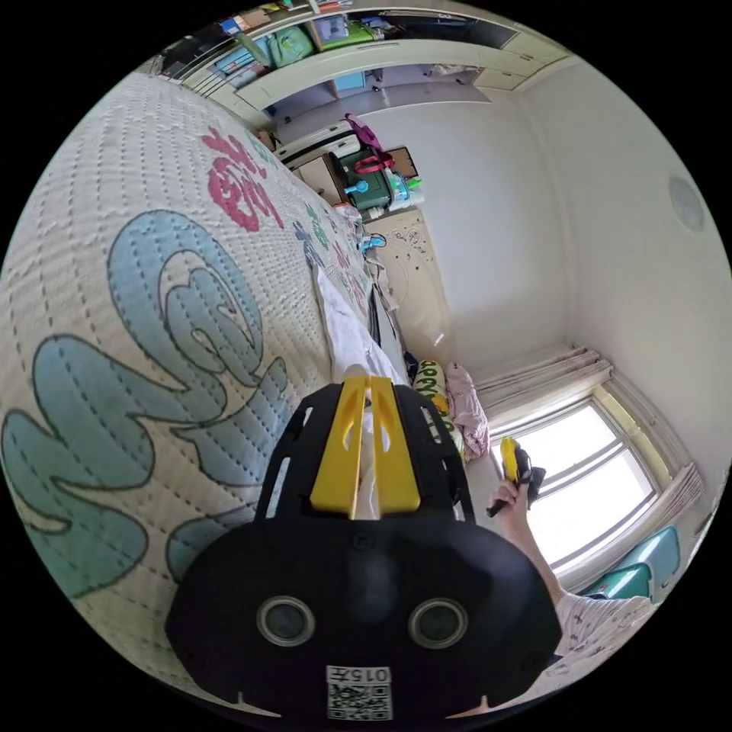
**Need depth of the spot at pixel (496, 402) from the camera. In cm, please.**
280.0 centimetres

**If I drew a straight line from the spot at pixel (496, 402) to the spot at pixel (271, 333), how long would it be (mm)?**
3302 millimetres

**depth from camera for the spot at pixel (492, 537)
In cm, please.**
4.5 centimetres

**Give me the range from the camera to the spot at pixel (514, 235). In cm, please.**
226.0 centimetres

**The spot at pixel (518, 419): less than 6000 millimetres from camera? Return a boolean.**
true

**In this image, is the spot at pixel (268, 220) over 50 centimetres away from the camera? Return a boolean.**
false

